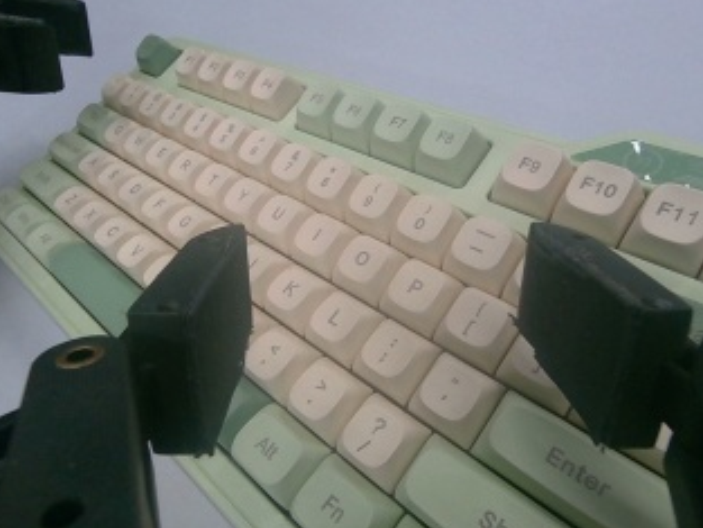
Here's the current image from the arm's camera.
Q: Distance of the spot at pixel <616, 108> from the lens? Round it. Reply in plain English.
A: Its depth is about 0.18 m.
Q: Which one is closer to the lens, the spot at pixel <681, 228> or the spot at pixel <21, 106>, in this image? Reply in plain English.
A: The spot at pixel <681, 228> is closer.
Q: 0.1 m — is the spot at pixel <138, 353> closer than that to the camera?
A: yes
